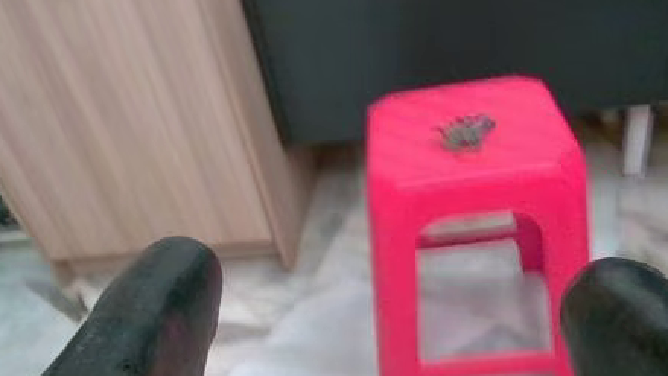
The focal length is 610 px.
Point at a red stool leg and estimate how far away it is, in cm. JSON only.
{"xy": [394, 245], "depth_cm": 79.2}
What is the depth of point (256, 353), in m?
1.172
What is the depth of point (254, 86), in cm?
119.5
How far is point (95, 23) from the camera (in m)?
1.028
